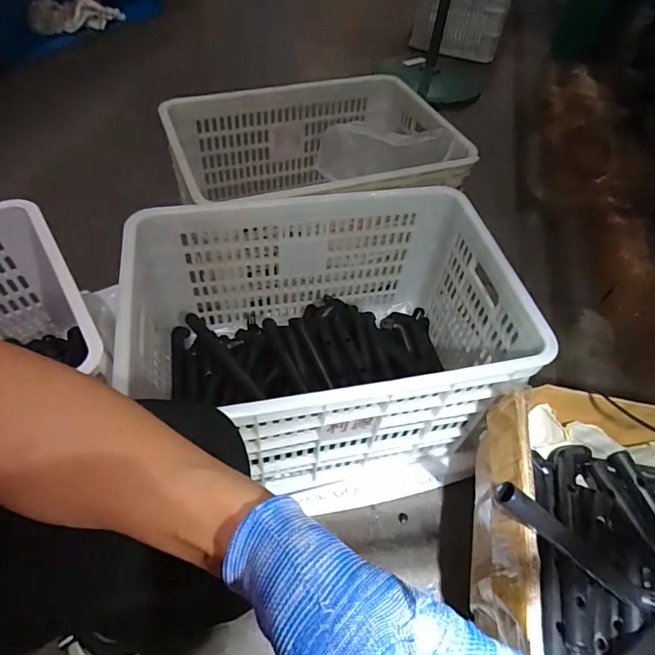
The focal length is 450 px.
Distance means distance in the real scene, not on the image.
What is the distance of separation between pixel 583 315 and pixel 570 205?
1.934 ft

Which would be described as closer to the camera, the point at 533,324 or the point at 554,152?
the point at 533,324

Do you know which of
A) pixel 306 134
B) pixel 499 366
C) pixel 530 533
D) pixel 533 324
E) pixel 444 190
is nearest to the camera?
pixel 530 533

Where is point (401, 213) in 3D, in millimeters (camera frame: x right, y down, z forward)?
(128, -198, 784)

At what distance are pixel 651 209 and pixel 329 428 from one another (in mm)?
1157

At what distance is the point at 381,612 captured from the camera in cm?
16.5

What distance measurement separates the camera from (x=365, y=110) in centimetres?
109.4

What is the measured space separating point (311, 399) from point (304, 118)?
2.583 feet

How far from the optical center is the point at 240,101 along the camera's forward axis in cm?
94.2

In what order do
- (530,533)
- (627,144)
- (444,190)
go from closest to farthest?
(530,533), (444,190), (627,144)

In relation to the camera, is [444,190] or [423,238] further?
[423,238]

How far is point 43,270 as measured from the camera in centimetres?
76.2

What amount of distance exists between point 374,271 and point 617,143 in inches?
57.06

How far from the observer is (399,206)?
76.8cm

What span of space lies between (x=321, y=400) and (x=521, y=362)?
25.5 centimetres

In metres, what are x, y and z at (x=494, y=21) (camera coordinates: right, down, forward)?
(0.675, -1.239, 1.823)

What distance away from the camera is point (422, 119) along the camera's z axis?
1007mm

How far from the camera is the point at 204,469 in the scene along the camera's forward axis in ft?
0.730

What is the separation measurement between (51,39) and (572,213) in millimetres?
2035

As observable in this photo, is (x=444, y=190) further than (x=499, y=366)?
Yes

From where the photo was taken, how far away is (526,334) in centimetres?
62.6

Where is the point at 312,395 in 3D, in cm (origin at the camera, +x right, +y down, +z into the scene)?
(-1.7, 7.7, 50.9)

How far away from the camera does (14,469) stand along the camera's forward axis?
0.783 feet
